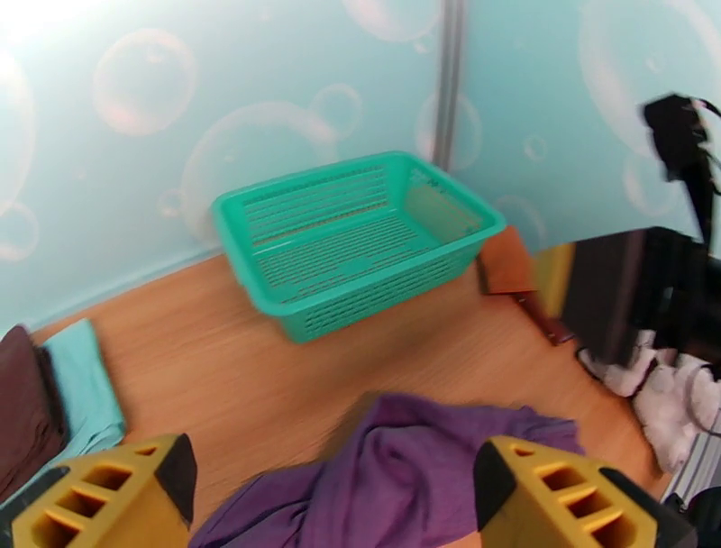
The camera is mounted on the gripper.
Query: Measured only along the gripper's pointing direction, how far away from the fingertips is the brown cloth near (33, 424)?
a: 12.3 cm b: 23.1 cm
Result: a
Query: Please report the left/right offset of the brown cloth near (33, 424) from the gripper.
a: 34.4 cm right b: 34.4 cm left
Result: b
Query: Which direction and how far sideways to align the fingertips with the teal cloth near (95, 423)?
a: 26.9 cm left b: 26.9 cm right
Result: a
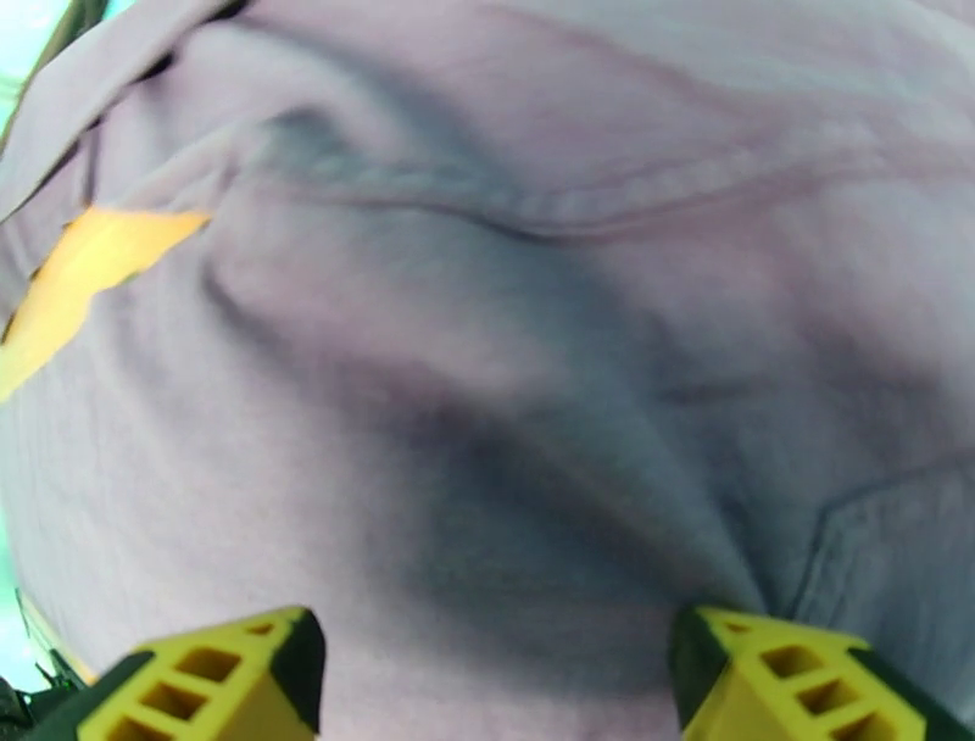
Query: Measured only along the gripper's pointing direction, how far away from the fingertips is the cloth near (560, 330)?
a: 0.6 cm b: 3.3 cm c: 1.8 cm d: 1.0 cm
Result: b
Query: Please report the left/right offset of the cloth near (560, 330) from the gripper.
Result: 0.9 cm right
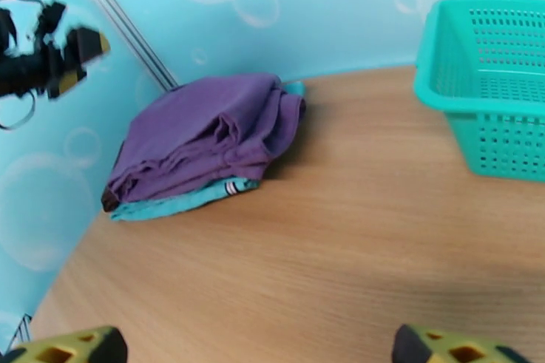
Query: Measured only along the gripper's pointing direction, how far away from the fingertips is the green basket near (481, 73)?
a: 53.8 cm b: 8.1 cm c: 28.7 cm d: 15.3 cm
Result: c
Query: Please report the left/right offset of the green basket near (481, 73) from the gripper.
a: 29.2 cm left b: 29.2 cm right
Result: b
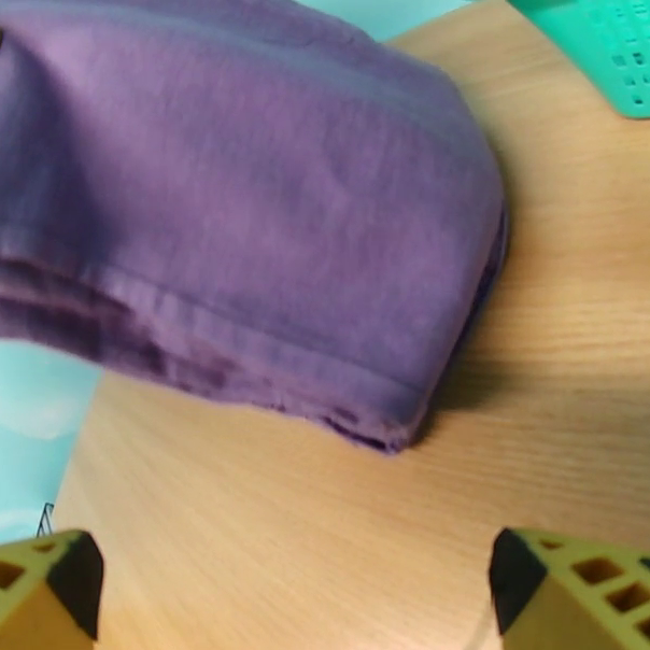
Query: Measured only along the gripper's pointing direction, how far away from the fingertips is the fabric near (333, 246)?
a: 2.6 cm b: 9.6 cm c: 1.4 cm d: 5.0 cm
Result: b
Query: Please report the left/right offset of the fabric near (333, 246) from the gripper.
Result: 1.0 cm right
